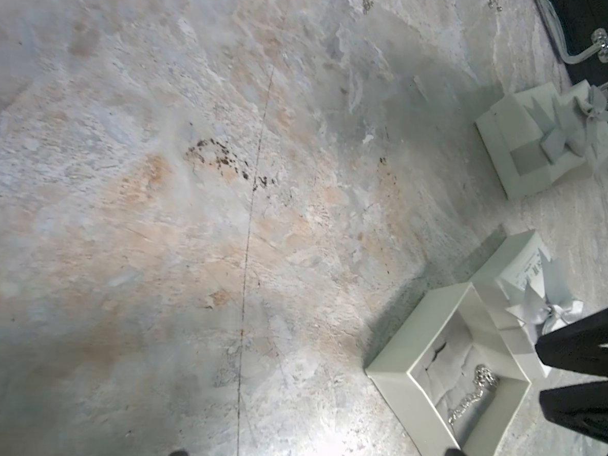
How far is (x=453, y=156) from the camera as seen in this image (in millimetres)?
273

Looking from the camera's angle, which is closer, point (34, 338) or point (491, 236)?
point (34, 338)

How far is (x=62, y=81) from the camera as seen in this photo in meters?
0.158

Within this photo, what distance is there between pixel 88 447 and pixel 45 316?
0.158ft

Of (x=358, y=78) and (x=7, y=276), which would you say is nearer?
(x=7, y=276)

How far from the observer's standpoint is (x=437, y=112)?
0.913ft

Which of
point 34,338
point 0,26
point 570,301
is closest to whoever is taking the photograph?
point 34,338

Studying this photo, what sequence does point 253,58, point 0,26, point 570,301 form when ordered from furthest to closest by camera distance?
point 570,301 > point 253,58 > point 0,26

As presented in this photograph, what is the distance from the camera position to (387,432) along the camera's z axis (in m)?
0.179

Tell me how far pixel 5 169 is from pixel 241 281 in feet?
0.325

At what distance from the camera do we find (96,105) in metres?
0.161

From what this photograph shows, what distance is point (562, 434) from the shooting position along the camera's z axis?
0.247m

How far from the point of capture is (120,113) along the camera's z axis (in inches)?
6.48

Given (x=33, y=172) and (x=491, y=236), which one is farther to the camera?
(x=491, y=236)

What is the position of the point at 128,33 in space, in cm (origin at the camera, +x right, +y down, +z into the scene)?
(-8.3, -8.5, 17.8)

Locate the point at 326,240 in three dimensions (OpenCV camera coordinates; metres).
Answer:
(0.013, 0.008, 0.196)

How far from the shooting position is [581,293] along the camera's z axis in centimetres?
31.3

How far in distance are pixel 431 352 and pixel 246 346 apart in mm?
120

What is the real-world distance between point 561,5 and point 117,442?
22.07 inches

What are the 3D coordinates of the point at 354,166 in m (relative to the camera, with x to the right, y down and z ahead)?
(0.032, -0.035, 0.222)

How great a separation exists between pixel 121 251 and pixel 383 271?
0.461ft

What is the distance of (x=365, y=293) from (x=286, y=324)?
0.176 feet

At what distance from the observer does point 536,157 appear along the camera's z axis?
0.267 m
